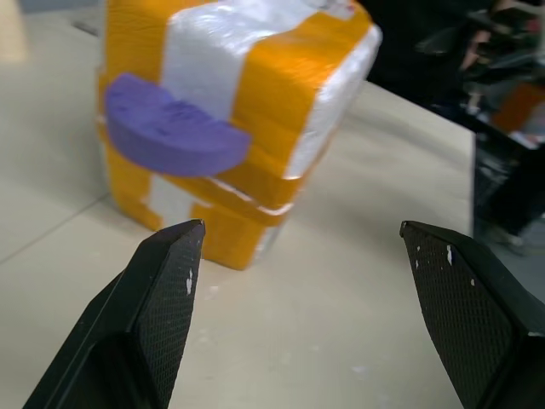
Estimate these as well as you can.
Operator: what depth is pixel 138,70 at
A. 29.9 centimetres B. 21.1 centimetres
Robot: B.
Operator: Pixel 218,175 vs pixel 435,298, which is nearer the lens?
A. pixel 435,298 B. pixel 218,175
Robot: A.
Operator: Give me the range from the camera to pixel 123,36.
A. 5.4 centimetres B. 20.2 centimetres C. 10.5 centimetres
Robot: B.
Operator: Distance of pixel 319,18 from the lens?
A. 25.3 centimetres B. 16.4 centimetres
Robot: A.
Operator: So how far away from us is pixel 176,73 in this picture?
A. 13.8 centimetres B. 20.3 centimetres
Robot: B.
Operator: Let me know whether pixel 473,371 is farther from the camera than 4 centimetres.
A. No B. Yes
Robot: B.
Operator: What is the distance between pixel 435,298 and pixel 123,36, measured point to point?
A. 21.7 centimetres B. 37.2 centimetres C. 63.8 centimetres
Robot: A.
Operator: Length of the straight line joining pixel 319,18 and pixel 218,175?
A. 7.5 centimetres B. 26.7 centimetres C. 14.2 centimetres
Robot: C.
